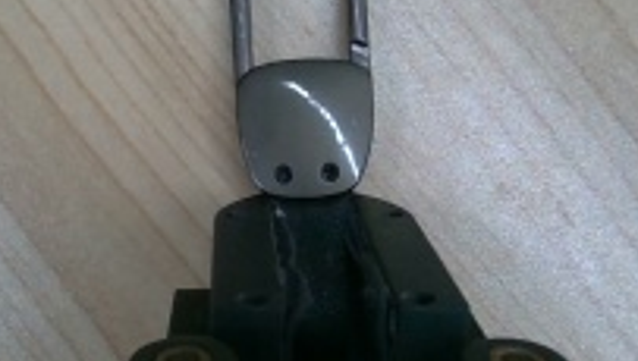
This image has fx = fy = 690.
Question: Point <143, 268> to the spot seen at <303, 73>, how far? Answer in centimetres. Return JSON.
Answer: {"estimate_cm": 4.5}

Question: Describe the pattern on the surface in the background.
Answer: The pale surface has a wood-grain pattern of diagonal streaks.

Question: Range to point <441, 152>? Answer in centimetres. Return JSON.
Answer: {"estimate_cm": 11.4}

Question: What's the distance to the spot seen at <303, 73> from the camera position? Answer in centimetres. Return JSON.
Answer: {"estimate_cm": 8.5}

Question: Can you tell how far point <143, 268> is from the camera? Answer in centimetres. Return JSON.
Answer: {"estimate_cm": 10.9}

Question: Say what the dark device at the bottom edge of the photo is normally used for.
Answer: Gripping and picking up objects

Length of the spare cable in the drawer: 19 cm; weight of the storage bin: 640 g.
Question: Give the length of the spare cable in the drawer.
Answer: 19 cm

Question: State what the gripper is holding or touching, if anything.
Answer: The dark gripper at the bottom is touching a shiny grey rounded piece with two small dark holes and two thin metal bars at its top.

